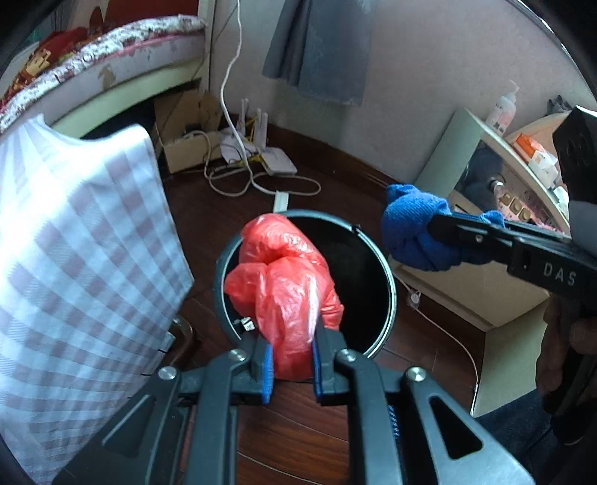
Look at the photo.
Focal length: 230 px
> Estimate the camera's range to pixel (343, 91).
45.1 cm
> Of pixel (405, 233) and pixel (183, 179), which is a longer way from the camera?
pixel (183, 179)
> What depth does the camera see pixel (435, 102) at?
46.9 cm
> Which of pixel (120, 168) and pixel (194, 69) is at the greater distance from the camera?
pixel (194, 69)
